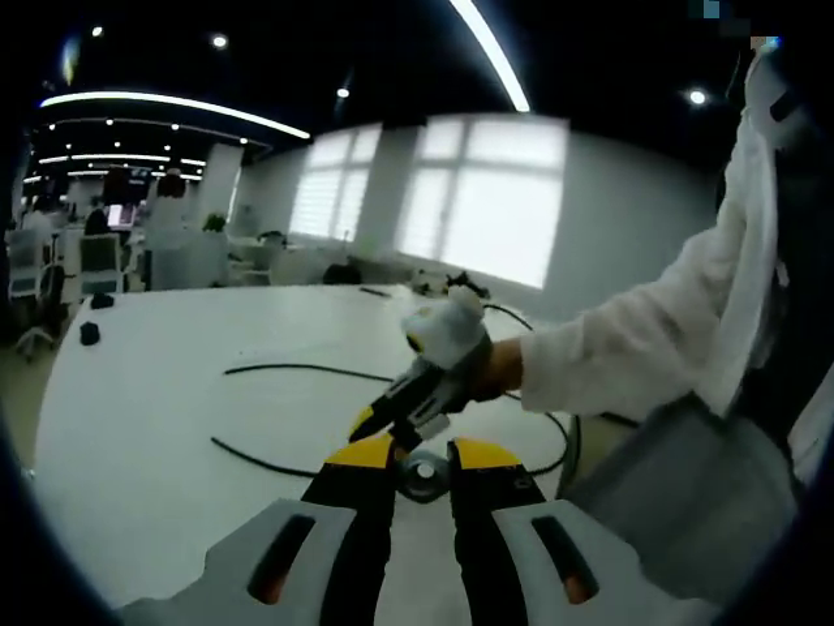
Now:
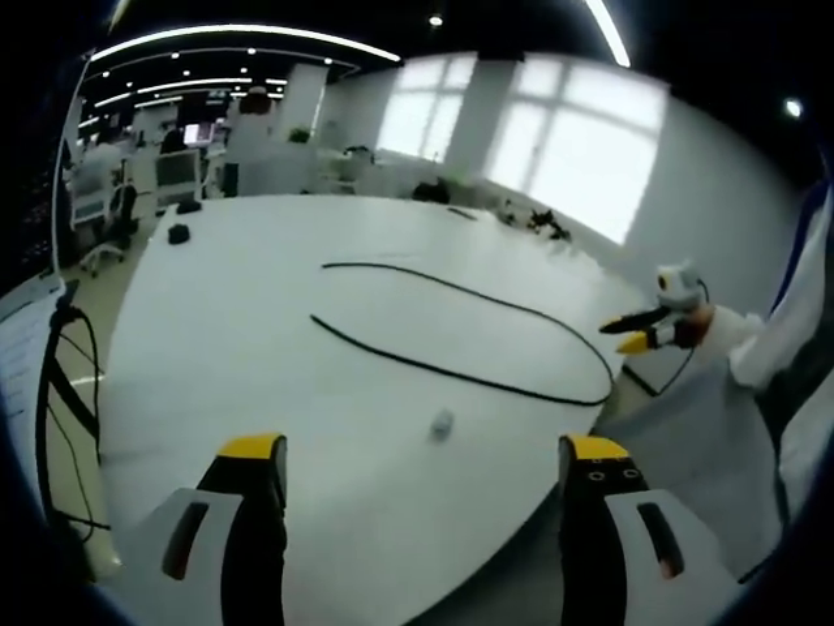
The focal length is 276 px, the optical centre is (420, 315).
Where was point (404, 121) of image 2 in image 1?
[315, 202]
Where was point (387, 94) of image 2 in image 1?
[298, 174]
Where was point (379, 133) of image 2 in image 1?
[291, 216]
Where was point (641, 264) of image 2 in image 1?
[563, 307]
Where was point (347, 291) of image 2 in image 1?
[250, 401]
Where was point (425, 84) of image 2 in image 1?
[333, 160]
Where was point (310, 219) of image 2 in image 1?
[216, 317]
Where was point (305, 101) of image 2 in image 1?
[222, 183]
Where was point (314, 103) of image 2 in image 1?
[230, 186]
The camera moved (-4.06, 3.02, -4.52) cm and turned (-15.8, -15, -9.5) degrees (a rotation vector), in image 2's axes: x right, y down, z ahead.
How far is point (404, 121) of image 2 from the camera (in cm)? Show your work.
Match in image 1: (315, 202)
Lens distortion: too large to triangulate
Depth by eye ~ 307.5 cm
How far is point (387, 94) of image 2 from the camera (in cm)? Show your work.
Match in image 1: (298, 174)
Lens distortion: too large to triangulate
Depth by eye ~ 312.5 cm
